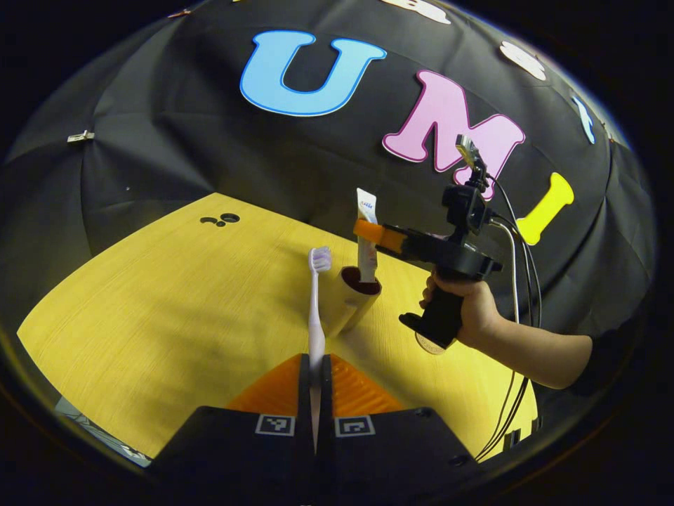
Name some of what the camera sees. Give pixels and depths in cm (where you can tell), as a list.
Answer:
- white toothbrush [316, 301]
- upright white toothpaste tube [367, 263]
- yellow desktop [164, 301]: 26.7 cm
- beige cup [351, 301]: 31.0 cm
- round coaster [429, 344]

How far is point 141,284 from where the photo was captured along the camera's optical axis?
265 millimetres

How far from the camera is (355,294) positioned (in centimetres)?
31.5

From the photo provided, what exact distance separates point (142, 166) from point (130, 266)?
41.7cm

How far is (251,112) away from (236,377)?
62.7cm

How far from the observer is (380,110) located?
0.417m

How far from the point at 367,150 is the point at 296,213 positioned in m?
0.300

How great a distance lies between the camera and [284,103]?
40.7 centimetres

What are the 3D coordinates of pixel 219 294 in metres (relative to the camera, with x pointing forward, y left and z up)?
(0.334, 0.196, -0.080)

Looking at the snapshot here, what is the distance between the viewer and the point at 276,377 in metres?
0.099

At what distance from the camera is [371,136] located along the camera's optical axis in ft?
1.530

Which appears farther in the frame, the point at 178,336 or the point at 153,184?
the point at 153,184

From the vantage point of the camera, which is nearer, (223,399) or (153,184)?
(223,399)

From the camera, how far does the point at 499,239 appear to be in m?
0.542

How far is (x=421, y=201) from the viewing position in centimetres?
56.5

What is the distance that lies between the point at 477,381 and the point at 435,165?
0.586 metres

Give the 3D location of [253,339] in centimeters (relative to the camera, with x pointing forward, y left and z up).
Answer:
(29.1, 12.1, -14.4)

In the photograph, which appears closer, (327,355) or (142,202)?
(327,355)
